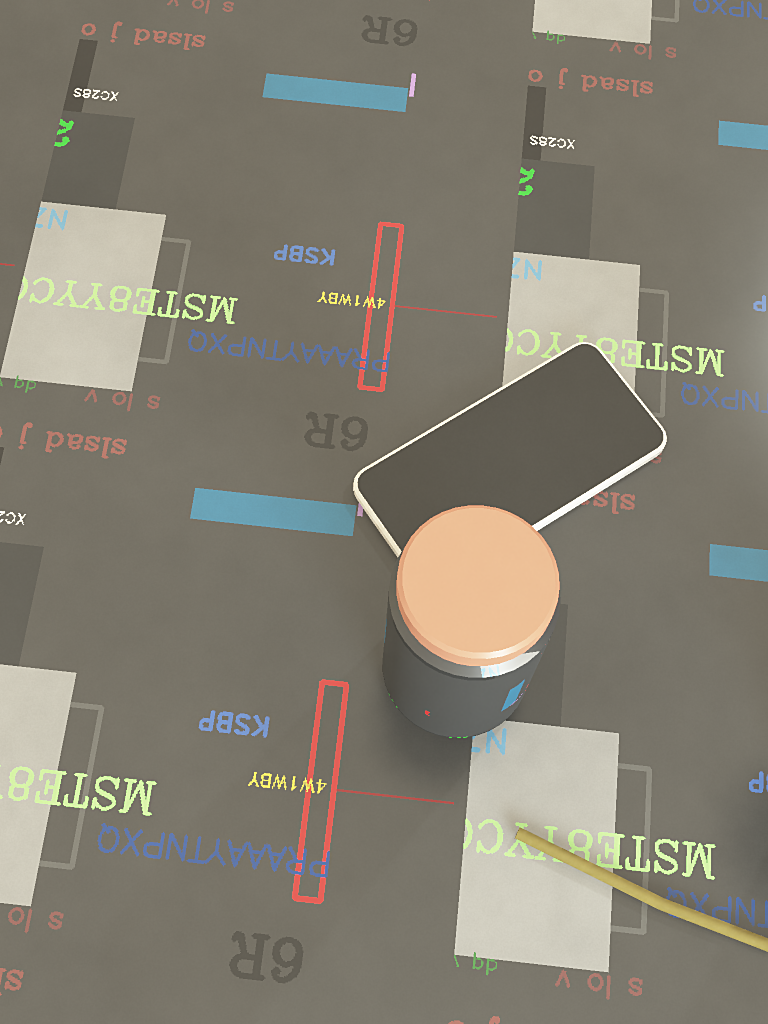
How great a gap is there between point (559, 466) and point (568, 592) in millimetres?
68

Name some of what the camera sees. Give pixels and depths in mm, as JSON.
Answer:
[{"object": "phone", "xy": [518, 449], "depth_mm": 749}]

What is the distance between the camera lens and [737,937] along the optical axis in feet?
2.169

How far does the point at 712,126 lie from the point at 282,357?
0.298m

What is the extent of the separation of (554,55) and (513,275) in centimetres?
15.9

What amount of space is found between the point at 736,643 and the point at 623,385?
0.497 feet

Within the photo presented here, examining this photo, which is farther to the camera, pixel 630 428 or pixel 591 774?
pixel 630 428

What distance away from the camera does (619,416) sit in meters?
0.758

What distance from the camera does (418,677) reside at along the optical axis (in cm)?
62.0

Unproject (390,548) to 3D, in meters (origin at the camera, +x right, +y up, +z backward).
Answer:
(0.003, -0.019, -0.735)

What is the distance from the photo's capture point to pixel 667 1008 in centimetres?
65.3

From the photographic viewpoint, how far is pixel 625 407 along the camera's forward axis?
0.760 m

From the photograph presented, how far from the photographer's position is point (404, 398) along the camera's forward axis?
2.521 feet

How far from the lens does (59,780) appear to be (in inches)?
26.99

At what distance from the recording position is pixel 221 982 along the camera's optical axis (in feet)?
2.141

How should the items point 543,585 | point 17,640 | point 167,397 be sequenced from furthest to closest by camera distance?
point 167,397 > point 17,640 > point 543,585

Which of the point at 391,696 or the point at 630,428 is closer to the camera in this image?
the point at 391,696

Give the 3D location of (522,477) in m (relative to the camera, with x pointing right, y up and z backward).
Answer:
(0.073, 0.018, -0.743)
